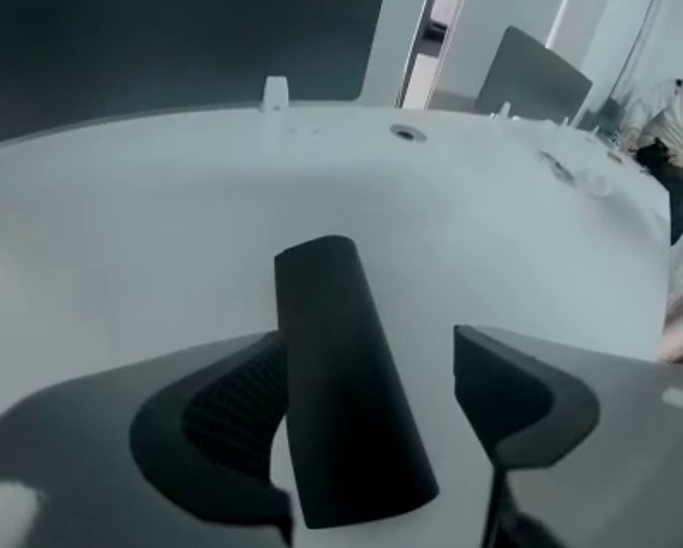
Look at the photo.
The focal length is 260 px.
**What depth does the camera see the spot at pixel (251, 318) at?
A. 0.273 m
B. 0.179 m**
B.

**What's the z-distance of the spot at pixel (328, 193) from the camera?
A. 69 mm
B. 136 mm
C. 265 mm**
C.

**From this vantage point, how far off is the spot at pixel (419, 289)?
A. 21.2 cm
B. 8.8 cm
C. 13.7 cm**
A.

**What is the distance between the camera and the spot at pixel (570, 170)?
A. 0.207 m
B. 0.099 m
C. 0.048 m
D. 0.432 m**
D.

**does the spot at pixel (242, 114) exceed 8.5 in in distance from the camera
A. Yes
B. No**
A.

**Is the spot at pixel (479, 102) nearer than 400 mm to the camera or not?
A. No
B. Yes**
A.

